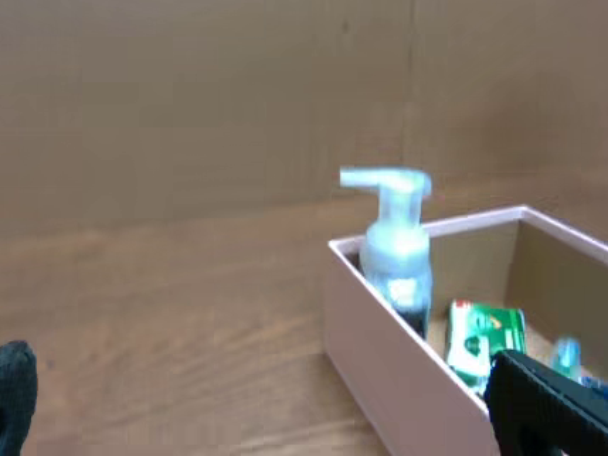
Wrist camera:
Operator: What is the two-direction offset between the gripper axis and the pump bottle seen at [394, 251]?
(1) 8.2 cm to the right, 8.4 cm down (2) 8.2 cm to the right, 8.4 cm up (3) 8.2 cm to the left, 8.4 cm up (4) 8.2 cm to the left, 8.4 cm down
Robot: 1
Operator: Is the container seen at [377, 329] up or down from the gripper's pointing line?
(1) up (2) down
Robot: 2
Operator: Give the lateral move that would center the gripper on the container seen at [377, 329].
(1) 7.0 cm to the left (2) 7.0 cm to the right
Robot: 2
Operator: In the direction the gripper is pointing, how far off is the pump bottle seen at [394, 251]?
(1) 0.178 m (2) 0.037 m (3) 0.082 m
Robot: 1
